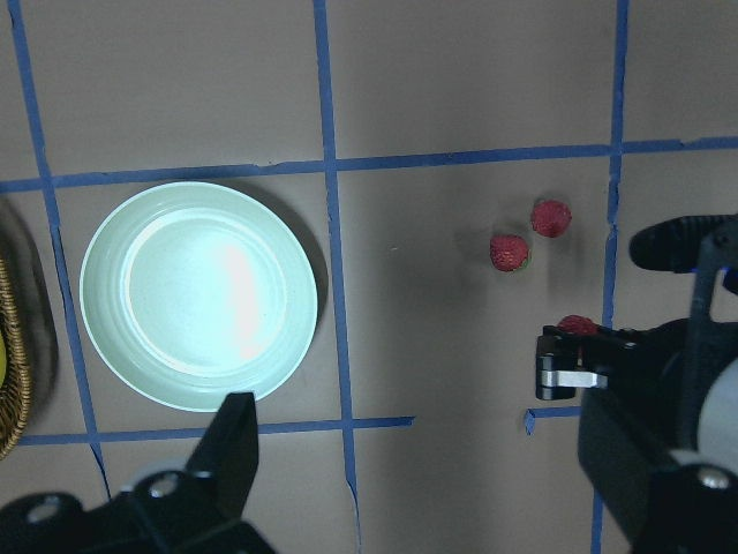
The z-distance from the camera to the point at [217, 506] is 0.108 metres.
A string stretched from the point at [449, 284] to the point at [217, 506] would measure 0.383 metres.
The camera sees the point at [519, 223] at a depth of 0.465 metres.
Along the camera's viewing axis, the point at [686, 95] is 0.442 metres out.
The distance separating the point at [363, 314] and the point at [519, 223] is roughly 0.157 metres.
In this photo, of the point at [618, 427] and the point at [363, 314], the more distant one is the point at [363, 314].
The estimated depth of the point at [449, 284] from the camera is 0.477 metres.
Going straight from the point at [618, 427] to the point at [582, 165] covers 0.373 metres.
